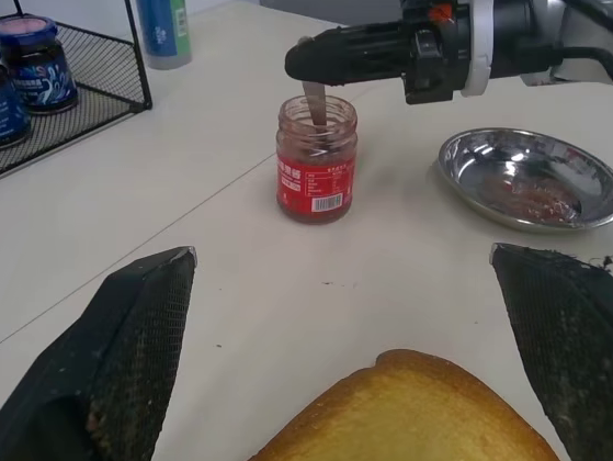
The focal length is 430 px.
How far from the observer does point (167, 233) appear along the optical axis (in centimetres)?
30.9

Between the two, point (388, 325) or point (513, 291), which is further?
point (388, 325)

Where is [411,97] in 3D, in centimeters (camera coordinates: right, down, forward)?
(6.2, -7.8, 25.4)

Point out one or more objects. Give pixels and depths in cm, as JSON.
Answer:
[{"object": "jam", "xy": [316, 175], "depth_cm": 28.9}, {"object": "spoon", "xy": [316, 104], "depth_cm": 28.4}]

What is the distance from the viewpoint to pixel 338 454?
0.18m

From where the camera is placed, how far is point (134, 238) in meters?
0.30

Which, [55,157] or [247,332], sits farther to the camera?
[55,157]

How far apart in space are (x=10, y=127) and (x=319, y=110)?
0.931 feet

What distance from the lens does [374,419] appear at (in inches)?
7.42

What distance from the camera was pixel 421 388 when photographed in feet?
0.66

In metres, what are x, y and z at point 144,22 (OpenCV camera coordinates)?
(-0.194, -0.248, 0.512)

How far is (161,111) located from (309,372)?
334mm

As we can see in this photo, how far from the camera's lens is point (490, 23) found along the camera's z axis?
0.729ft

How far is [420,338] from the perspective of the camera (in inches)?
9.62

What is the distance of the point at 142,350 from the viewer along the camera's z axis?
70 millimetres

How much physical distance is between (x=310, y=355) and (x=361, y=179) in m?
0.17

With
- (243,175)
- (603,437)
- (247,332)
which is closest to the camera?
(603,437)

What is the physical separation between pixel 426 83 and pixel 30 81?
37.5 centimetres
